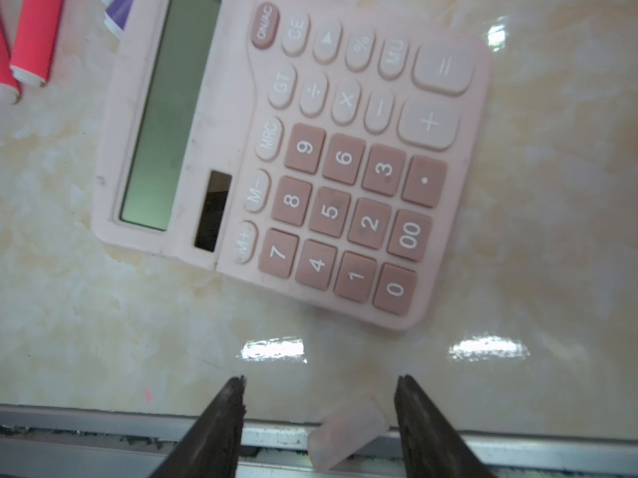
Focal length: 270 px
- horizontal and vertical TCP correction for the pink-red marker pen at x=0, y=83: Left by 20 cm and up by 9 cm.
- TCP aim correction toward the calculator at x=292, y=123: Left by 1 cm and up by 8 cm.
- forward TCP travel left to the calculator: 6 cm.
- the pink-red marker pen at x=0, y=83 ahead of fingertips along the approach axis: 13 cm.
